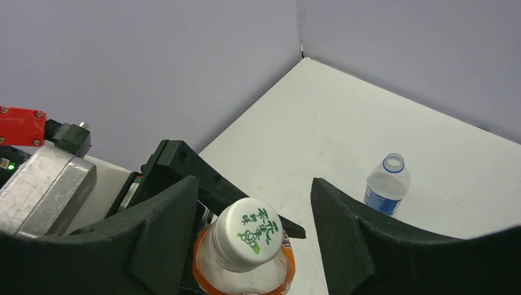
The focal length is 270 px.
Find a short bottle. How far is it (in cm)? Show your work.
Position in the image: (387, 187)
Edge pixels: (371, 172), (406, 194)
Size in pixels = sqrt((406 - 371)^2 + (194 - 172)^2) = 41 px
Physical size ≈ 6.8 cm
Distance from the camera = focal length * physical size / size in pixels = 270 * 6.8 / 41 = 44.8 cm
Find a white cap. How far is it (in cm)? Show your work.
Position in the image: (248, 225)
Edge pixels: (219, 248), (279, 217)
Size in pixels = sqrt((279 - 219)^2 + (248 - 217)^2) = 68 px
Physical size ≈ 3.1 cm
Distance from the camera = focal length * physical size / size in pixels = 270 * 3.1 / 68 = 12.3 cm
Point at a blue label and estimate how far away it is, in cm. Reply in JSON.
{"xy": [386, 205], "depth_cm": 48.1}
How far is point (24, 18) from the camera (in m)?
0.402
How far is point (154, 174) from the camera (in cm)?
17.7
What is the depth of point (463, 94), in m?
0.625
